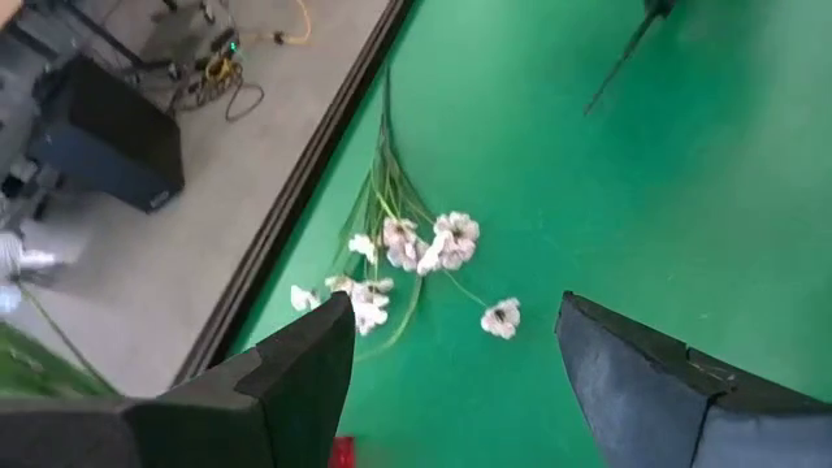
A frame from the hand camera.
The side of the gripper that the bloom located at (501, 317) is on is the right.
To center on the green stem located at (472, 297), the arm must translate right.
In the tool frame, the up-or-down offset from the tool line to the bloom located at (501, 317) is 105 millimeters down.
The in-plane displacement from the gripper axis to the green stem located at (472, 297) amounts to 31 millimeters right and 104 millimeters down.
